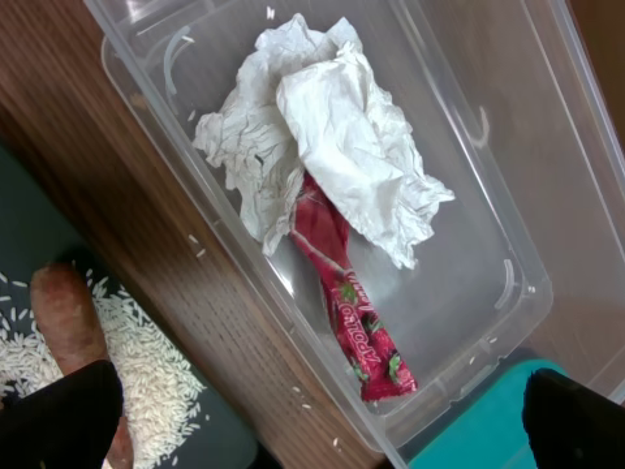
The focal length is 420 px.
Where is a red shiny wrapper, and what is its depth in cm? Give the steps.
Position in the image: (320, 226)
Edge pixels: (302, 191), (392, 396)
Apparent span = √((392 − 302)² + (396 − 191)²) = 224 px
True span ≈ 12.3 cm
Distance from the camera = focal length × true span / apparent span = 420 × 12.3 / 224 = 23.1 cm
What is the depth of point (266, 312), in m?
0.267
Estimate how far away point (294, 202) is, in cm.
24.6
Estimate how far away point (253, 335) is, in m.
0.266
